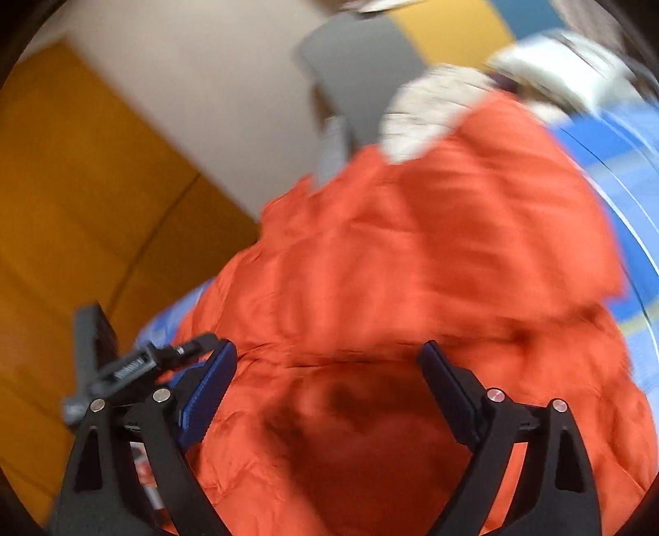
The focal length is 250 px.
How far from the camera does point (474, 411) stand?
0.065m

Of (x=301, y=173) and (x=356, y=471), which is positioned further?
(x=301, y=173)

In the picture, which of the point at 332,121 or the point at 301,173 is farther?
the point at 301,173

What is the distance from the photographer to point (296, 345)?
222 mm

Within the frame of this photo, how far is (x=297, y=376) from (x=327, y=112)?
126.8 centimetres

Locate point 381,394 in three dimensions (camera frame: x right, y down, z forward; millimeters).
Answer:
(33, 74, 147)

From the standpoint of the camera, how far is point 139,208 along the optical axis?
0.976 m

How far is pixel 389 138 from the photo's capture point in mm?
586

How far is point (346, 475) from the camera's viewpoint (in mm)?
122

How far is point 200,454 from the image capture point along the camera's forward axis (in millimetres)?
207

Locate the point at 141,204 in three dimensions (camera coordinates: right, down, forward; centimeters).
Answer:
(-94.2, -36.8, 99.1)

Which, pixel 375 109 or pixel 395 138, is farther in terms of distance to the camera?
pixel 375 109

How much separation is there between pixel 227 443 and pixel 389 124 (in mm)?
751

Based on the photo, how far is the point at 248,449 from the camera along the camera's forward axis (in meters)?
0.171

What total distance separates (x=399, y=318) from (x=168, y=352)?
19.9 cm

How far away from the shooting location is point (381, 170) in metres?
0.303

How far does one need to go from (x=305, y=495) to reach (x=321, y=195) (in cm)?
33.0

